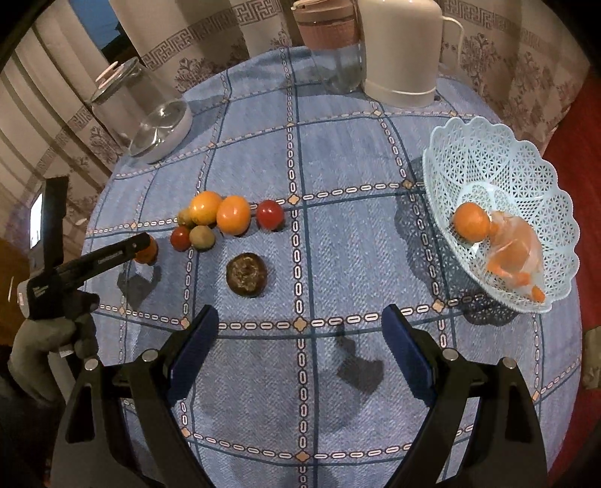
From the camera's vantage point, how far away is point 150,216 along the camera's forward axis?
0.289 m

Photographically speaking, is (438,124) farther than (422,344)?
Yes

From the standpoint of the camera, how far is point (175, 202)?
0.939 feet

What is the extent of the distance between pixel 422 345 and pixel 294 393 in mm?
142

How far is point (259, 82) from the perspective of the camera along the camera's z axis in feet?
1.167

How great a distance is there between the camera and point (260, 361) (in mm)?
191

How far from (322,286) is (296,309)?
0.032 m

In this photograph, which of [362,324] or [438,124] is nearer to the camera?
[362,324]

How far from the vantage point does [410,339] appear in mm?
82

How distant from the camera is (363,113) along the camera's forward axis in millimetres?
275

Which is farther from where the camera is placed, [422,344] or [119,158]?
[119,158]

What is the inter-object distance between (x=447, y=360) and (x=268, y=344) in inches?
6.36

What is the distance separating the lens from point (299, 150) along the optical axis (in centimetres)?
26.8

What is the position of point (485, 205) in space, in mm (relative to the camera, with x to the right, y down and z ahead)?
(209, -45, 192)

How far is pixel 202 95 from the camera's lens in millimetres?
375

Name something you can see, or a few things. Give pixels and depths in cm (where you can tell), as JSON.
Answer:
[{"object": "dark fruit", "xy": [247, 275], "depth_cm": 20.5}, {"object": "basket", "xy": [488, 158]}]

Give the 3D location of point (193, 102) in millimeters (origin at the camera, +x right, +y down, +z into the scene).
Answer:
(-220, -302, 380)

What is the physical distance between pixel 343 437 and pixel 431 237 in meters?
0.202
